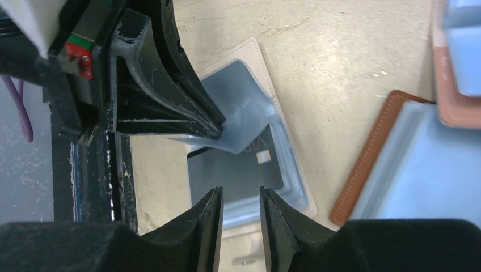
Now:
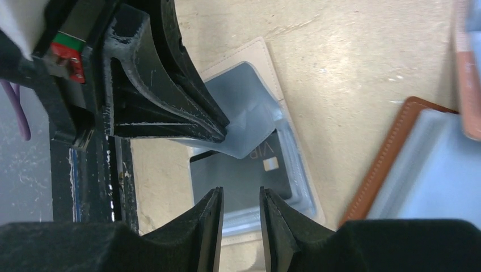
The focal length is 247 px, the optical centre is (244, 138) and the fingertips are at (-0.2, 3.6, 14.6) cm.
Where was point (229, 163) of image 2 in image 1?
[224, 158]
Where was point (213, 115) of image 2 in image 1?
[210, 113]
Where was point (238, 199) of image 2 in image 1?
[233, 191]
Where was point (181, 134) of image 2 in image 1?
[179, 130]
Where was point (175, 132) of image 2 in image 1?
[174, 129]
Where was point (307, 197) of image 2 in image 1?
[298, 188]
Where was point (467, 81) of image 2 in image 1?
[443, 73]
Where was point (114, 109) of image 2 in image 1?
[118, 106]
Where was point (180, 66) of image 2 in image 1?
[179, 65]
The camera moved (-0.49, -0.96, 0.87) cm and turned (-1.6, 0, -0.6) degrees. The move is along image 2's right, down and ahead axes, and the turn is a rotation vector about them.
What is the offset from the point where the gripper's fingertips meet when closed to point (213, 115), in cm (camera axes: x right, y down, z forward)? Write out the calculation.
In image 1: (210, 113)
Lens distortion: small, but the parallax is too slight for a reliable depth
Depth by eye ≈ 17.3 cm
Right of the camera = (x − centre x) × depth ÷ focal length = (213 − 244) × 17.3 ÷ 247 = -2.2 cm
Down from the camera = (y − centre y) × depth ÷ focal length = (115 − 138) × 17.3 ÷ 247 = -1.6 cm
Offset = (right, down, depth) − fingertips = (-2.2, -1.6, 17.3) − (-0.2, 3.6, 14.6) = (-2.0, -5.2, 2.7) cm
If I closed now, would that point be between the fingertips? no
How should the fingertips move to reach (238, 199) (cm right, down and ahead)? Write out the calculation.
In image 1: (233, 191)
Lens distortion: small
Without the rotation = (233, 191) rotated by (1.6, 0, 0.6) degrees = (233, 184)
Parallax in y = 184 − 199 = -15 px
Pixels from centre = 184 − 138 = 46 px
Depth = (focal length × move down − pixels from centre × move ahead) ÷ parallax = (247 × (-0.96) − 46 × 0.87) ÷ (-15) = (-237.12 − 40.02) ÷ (-15) = -277.14 ÷ (-15) = 18.5 cm
Right of the camera = (x − centre x) × depth ÷ focal length = (238 − 244) × 18.5 ÷ 247 = -0.4 cm
Down from the camera = (y − centre y) × depth ÷ focal length = (199 − 138) × 18.5 ÷ 247 = 4.6 cm
Offset = (right, down, depth) − fingertips = (-0.4, 4.6, 18.5) − (-0.2, 3.6, 14.6) = (-0.2, 1.0, 3.9) cm
If I closed now, would that point be between the fingertips? no
